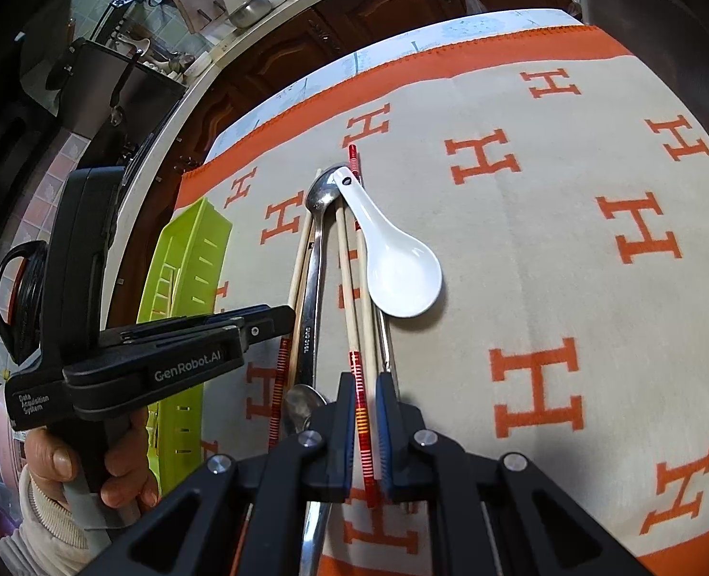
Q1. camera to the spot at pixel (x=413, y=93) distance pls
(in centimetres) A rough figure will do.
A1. The depth is 23 centimetres.

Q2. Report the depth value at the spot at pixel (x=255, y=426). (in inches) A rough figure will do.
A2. I'd estimate 8 inches.

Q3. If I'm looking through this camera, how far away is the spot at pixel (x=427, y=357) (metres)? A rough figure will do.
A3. Estimated at 0.15 metres.

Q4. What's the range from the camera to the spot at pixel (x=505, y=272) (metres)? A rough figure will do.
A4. Somewhere near 0.14 metres.

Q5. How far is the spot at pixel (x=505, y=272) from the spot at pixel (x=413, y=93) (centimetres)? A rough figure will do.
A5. Looks like 20 centimetres.

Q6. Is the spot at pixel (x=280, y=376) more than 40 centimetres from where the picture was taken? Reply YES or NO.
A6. NO

